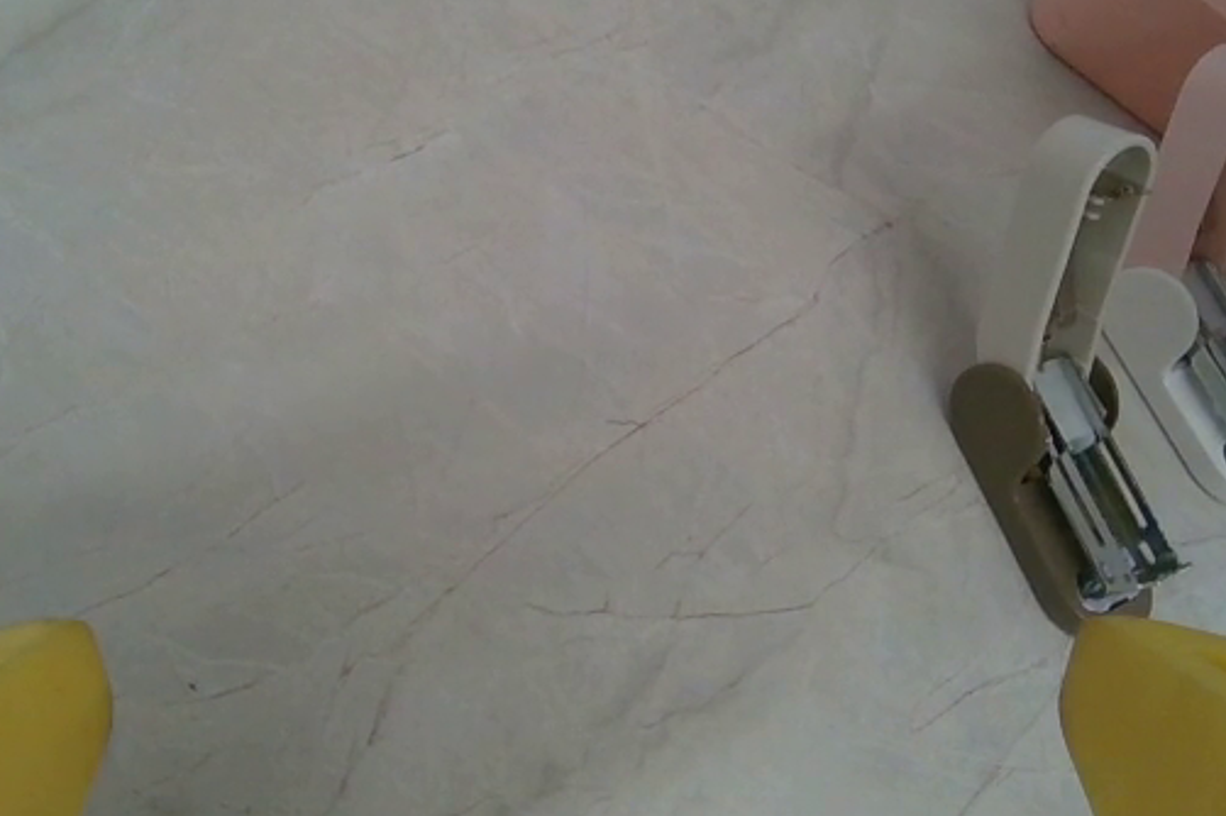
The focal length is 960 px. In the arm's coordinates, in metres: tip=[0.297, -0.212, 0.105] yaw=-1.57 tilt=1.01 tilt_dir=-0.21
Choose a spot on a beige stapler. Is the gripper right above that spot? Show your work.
Beige stapler: pixel (1068, 431)
Going straight down, the gripper lands at: (425, 756)
Gap right in the image ≈ 0.135 m
Gap up in the image ≈ 0.066 m
Image right, in the arm's axes = (cos(yaw), sin(yaw)) = (cos(-1.57), sin(-1.57)) = (0.001, -1.000)
Image up, in the arm's axes = (-sin(yaw), cos(yaw)) = (1.000, 0.001)
Move = gap right × image right + gap up × image up = 0.135 × (0.001, -1.000) + 0.066 × (1.000, 0.001) = (0.066, -0.135) m
New position = tip + move = (0.297, -0.212) + (0.066, -0.135) = (0.363, -0.347) m
Distance to move = √(0.066² + (-0.135)²) = 0.150 m
Lined up (within 0.02 m)? 0.150 ≥ 0.02, so no
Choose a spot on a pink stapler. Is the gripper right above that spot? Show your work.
Pink stapler: pixel (1224, 331)
Going straight down, the gripper lands at: (425, 756)
Gap right in the image ≈ 0.193 m
Gap up in the image ≈ 0.100 m
Image right, in the arm's axes = (cos(yaw), sin(yaw)) = (cos(-1.57), sin(-1.57)) = (0.001, -1.000)
Image up, in the arm's axes = (-sin(yaw), cos(yaw)) = (1.000, 0.001)
Move = gap right × image right + gap up × image up = 0.193 × (0.001, -1.000) + 0.100 × (1.000, 0.001) = (0.100, -0.193) m
New position = tip + move = (0.297, -0.212) + (0.100, -0.193) = (0.397, -0.405) m
Distance to move = √(0.100² + (-0.193)²) = 0.217 m
Lined up (within 0.02 m)? 0.217 ≥ 0.02, so no
